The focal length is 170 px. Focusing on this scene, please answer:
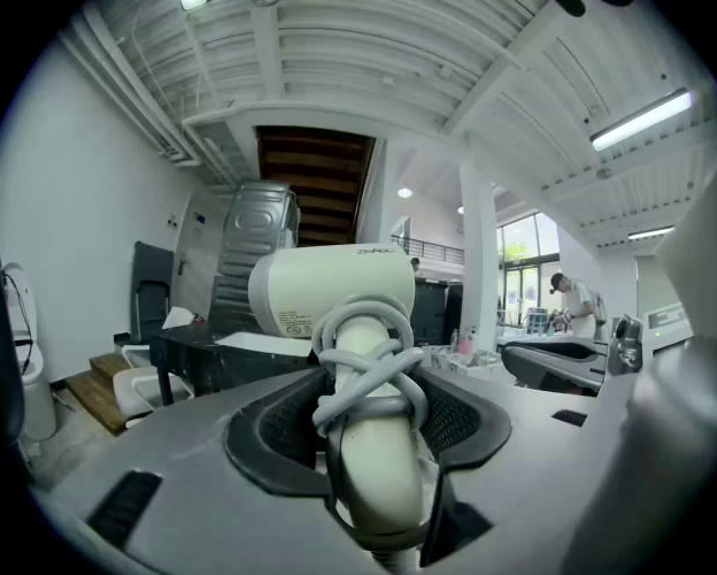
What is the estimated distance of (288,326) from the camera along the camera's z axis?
0.124 metres

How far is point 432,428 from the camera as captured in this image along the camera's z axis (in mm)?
80

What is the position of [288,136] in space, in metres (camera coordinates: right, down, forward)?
(-0.758, -1.605, 1.430)

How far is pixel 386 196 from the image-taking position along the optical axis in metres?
1.359

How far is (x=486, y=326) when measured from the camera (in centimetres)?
122.7

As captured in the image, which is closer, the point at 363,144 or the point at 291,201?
the point at 291,201

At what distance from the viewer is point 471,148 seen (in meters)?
1.286

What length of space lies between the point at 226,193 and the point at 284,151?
1658 millimetres

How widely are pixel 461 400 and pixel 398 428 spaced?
0.039 meters

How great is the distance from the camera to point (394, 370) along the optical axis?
8.4cm

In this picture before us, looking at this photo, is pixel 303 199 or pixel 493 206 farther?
pixel 303 199

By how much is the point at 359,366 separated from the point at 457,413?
2.18 inches

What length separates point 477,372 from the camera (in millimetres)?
704

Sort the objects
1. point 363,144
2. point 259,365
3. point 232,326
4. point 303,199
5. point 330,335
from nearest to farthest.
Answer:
point 330,335 < point 259,365 < point 232,326 < point 363,144 < point 303,199

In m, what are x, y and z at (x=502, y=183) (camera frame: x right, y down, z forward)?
(1.592, -1.155, 1.394)

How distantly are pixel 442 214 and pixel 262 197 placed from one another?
4530 mm

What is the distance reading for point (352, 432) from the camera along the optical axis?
7.8 cm

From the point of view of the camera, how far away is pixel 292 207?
1.436m

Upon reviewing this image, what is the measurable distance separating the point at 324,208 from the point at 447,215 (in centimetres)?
371.8

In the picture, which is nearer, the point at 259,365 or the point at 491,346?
the point at 259,365

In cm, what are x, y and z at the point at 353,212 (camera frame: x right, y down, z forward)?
(-7.4, -101.8, 222.9)

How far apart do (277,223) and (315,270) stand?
138.1cm

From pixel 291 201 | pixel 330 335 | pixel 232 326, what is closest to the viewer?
pixel 330 335
